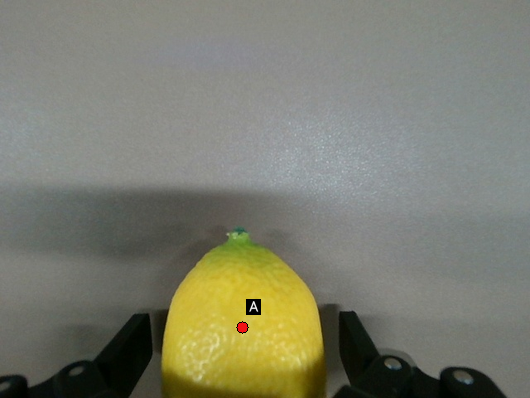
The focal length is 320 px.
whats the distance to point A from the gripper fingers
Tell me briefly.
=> Looks like 0.067 m.
